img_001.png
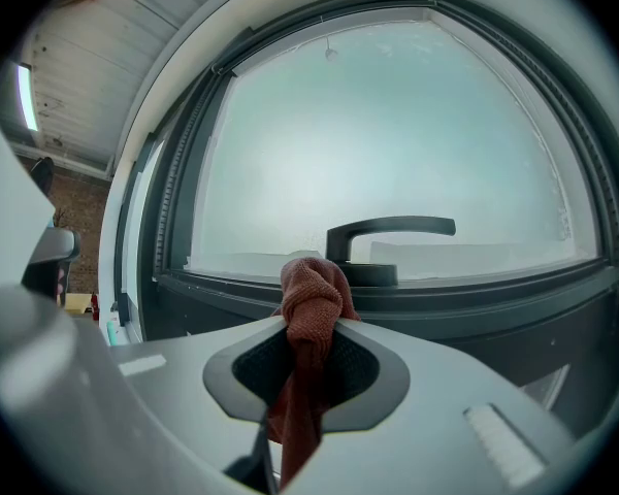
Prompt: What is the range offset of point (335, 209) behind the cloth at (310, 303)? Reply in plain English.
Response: The extra depth of point (335, 209) over the cloth at (310, 303) is 11.3 centimeters.

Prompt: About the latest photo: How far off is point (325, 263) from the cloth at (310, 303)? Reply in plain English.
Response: A string stretched from the cloth at (310, 303) to point (325, 263) would measure 2.9 centimeters.

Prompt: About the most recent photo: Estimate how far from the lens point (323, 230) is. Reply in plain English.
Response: Along the camera's viewing axis, point (323, 230) is 20.5 centimeters out.

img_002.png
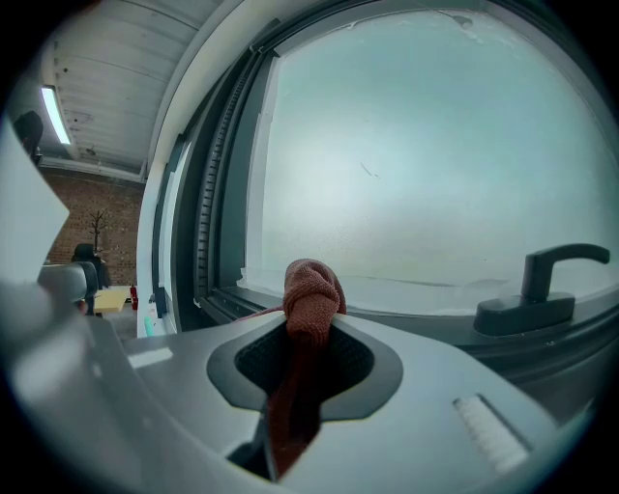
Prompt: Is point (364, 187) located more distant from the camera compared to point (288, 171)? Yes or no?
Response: no

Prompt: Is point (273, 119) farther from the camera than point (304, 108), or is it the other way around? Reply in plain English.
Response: Of point (273, 119) and point (304, 108), the camera is farther from point (273, 119).

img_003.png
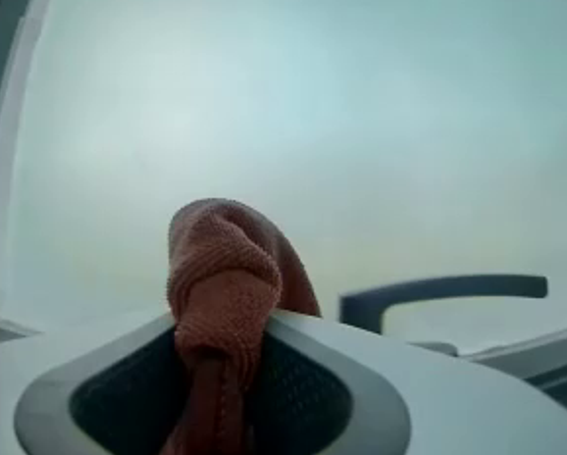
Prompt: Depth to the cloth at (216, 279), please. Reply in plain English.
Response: The picture puts the cloth at (216, 279) at a depth of 8.8 centimeters.

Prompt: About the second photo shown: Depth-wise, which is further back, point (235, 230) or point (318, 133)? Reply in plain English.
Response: When point (235, 230) and point (318, 133) are compared by camera distance, the farther is point (235, 230).

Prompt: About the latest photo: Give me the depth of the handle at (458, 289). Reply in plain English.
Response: The range from the camera to the handle at (458, 289) is 16.5 centimeters.

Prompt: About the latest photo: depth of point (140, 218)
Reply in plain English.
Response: Point (140, 218) has a depth from the camera of 22.3 centimeters.

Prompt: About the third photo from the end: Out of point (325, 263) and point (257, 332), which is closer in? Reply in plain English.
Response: Comparing how far point (325, 263) and point (257, 332) are from the camera, the nearer is point (257, 332).

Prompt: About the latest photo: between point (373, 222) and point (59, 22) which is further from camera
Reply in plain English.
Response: Given point (373, 222) and point (59, 22), the farther one from the lens is point (59, 22).

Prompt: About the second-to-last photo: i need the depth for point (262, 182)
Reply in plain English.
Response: The distance from the camera to point (262, 182) comes out to 25.2 centimeters.

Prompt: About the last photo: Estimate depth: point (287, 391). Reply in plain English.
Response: The camera depth at point (287, 391) is 8.9 centimeters.

